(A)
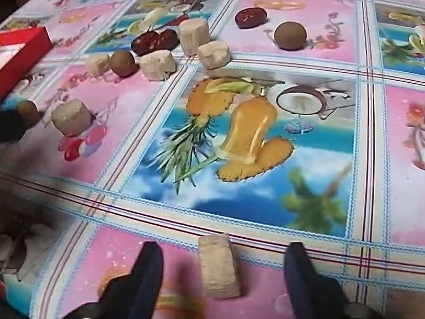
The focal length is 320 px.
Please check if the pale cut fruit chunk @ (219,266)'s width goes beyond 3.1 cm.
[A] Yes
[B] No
B
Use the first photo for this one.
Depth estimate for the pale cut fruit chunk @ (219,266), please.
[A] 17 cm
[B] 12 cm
B
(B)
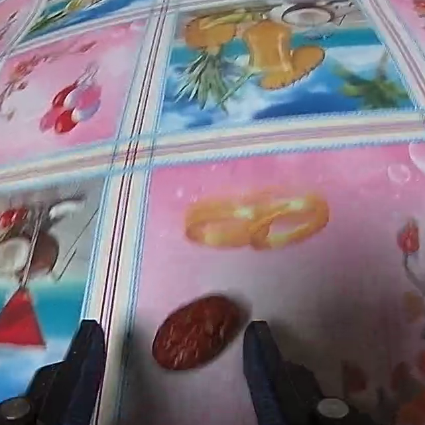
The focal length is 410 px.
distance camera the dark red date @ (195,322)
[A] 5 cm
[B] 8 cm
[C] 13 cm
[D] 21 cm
C
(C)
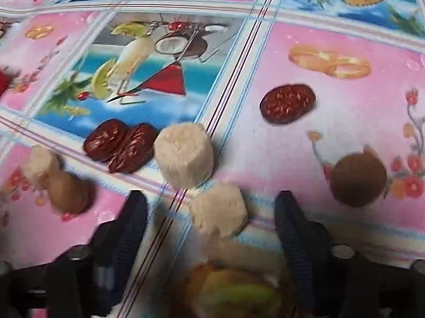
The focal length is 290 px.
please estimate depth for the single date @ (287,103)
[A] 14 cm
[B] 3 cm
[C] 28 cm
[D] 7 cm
A
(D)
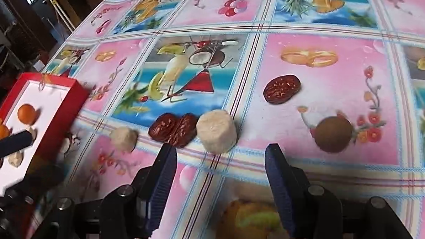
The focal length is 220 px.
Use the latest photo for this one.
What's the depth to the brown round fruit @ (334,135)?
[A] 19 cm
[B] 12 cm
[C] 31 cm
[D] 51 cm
B
